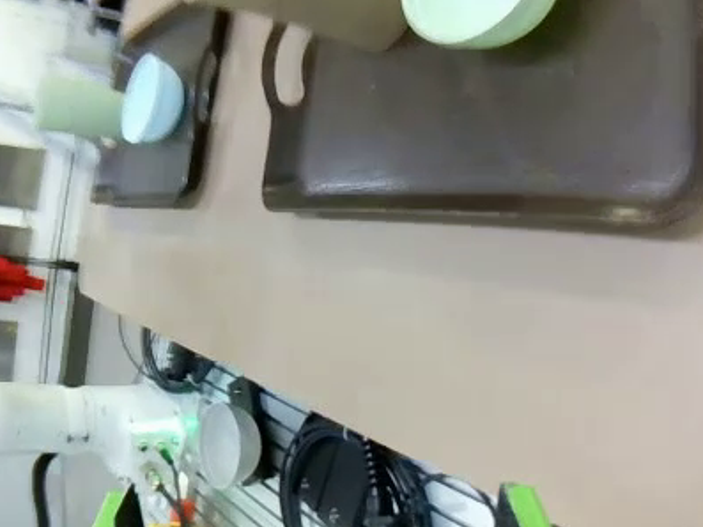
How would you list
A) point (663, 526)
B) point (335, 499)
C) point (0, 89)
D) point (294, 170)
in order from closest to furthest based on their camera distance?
point (663, 526) < point (294, 170) < point (335, 499) < point (0, 89)

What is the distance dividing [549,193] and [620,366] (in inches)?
4.21

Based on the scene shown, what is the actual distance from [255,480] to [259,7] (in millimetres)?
621

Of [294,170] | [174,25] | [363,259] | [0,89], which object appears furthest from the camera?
[0,89]

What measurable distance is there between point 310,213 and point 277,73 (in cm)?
17.0

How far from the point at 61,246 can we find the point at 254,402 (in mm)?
3778

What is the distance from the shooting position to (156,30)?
35.73 inches

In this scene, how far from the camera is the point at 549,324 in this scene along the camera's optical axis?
35.7 centimetres

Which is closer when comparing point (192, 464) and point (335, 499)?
point (335, 499)

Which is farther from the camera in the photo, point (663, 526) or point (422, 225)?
point (422, 225)

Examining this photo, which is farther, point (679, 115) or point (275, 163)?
point (275, 163)

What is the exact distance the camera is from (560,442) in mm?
339

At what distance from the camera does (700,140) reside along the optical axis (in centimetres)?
28.7

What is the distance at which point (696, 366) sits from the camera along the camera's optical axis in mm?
284

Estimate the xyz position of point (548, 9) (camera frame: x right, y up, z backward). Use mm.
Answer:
(112, 144, -335)

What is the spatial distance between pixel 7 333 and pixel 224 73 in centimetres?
395.7

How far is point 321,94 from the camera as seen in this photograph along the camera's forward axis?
0.551 metres

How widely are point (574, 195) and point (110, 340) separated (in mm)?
3691

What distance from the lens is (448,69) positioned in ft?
1.423

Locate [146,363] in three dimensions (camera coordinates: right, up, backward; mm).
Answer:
(-350, -168, -1050)

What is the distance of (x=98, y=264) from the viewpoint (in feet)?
3.343

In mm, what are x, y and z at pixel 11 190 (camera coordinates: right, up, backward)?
(-2258, 530, -3879)

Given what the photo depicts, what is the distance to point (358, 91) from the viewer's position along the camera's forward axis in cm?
51.1
